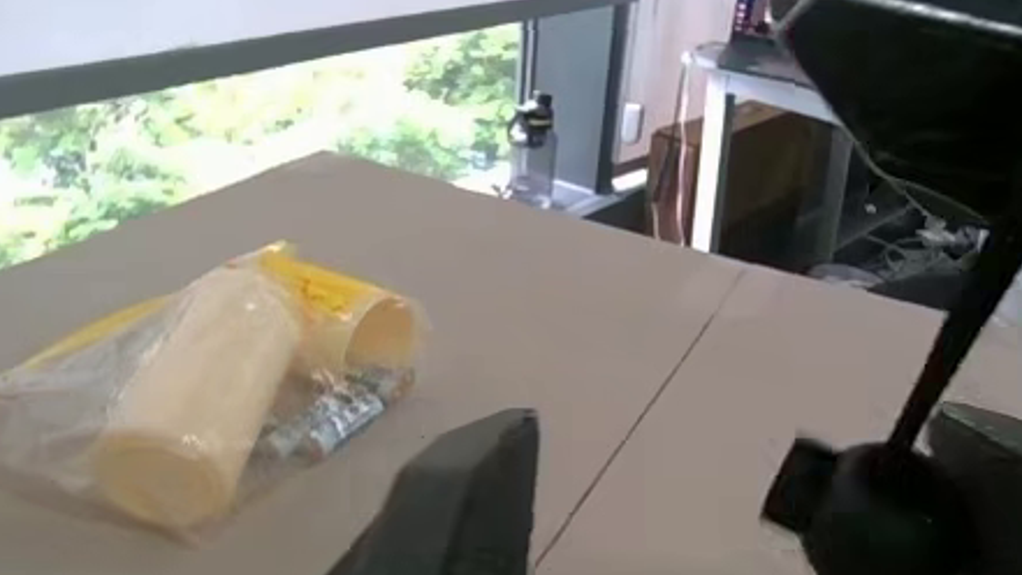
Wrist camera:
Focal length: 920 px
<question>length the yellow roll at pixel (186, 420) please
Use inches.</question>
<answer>It measures roughly 4.9 in.</answer>
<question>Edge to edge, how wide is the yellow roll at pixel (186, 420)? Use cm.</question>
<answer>It measures about 5.3 cm.</answer>
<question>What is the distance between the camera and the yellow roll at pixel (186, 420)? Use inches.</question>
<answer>I'd estimate 14.0 in.</answer>
